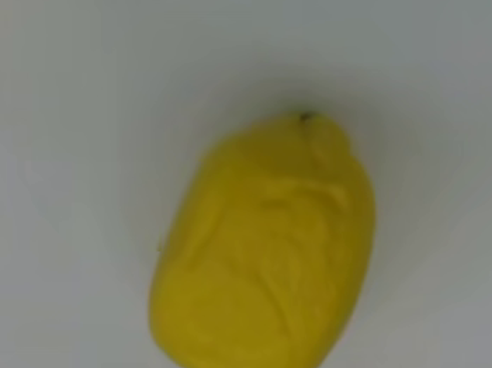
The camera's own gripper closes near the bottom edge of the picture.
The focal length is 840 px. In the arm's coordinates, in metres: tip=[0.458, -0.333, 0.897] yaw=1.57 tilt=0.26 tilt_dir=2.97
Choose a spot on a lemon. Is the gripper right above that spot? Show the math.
Lemon: at (264, 252)
Going straight down, the gripper lands at: (248, 197)
Error right in the picture ≈ 0.004 m
Error up in the picture ≈ -0.015 m
Picture right, in the arm's axes = (cos(yaw), sin(yaw)) = (cos(1.57), sin(1.57)) = (0.001, 1.000)
Picture up, in the arm's axes = (-sin(yaw), cos(yaw)) = (-1.000, 0.001)
Move = error right × picture right + error up × picture up = 0.004 × (0.001, 1.000) + (-0.015) × (-1.000, 0.001) = (0.015, 0.004) m
Goal = tip + move = (0.458, -0.333) + (0.015, 0.004) = (0.473, -0.329) m
Distance to move = √(0.015² + 0.004²) = 0.016 m
Lined up (within 0.02 m)? 0.016 < 0.02, so yes
